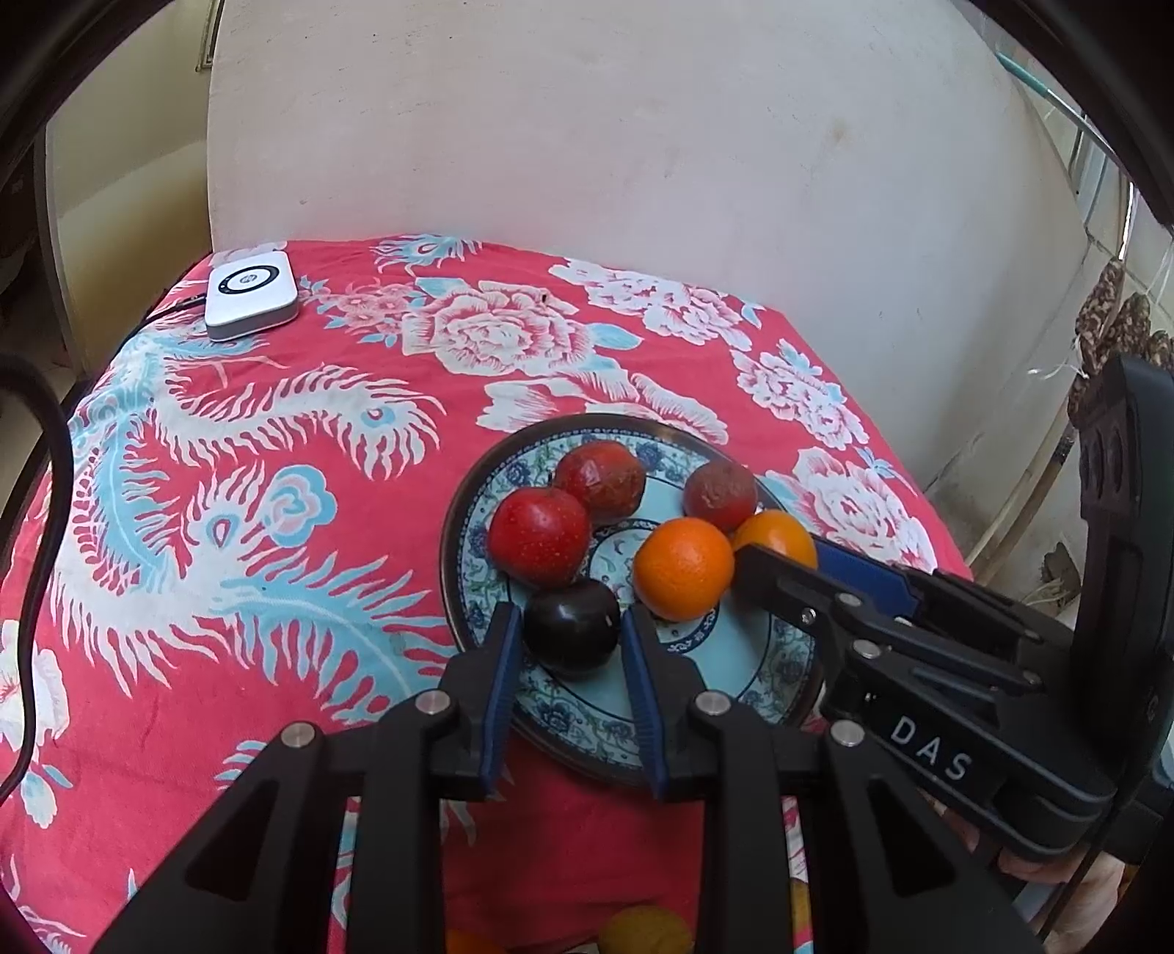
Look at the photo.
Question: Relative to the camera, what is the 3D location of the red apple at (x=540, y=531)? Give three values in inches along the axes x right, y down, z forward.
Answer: (-0.3, 0.3, 5.0)

